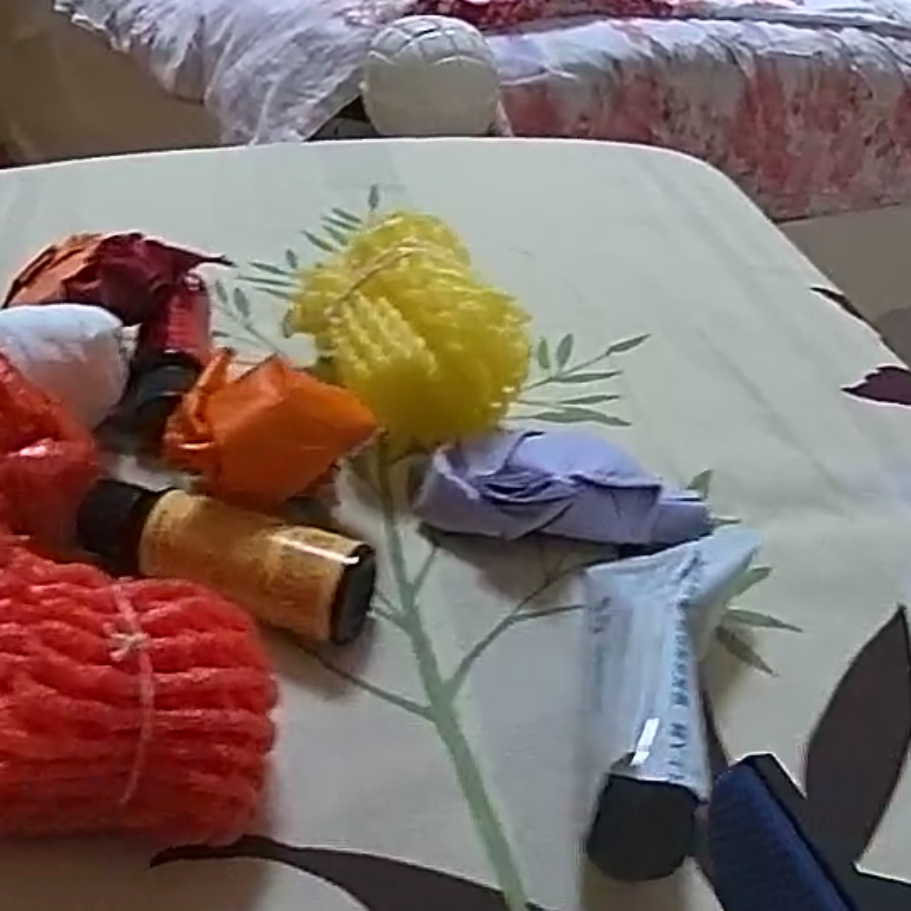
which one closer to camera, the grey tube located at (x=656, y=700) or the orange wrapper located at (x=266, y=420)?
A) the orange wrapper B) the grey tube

B

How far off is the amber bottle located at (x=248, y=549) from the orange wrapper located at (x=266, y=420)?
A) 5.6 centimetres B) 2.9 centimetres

B

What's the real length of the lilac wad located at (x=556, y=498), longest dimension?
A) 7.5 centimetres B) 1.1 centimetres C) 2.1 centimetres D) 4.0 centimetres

A

